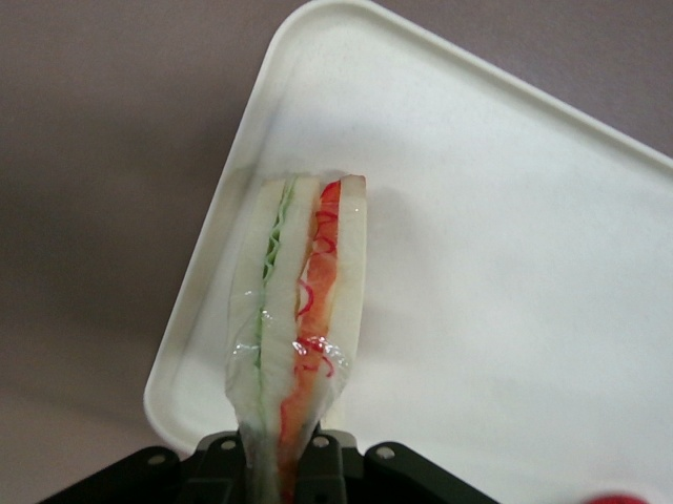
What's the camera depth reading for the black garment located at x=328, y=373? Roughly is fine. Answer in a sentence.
I'd need a view that shows the black garment, and this one doesn't.
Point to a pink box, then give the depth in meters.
I can't find the pink box in this picture.
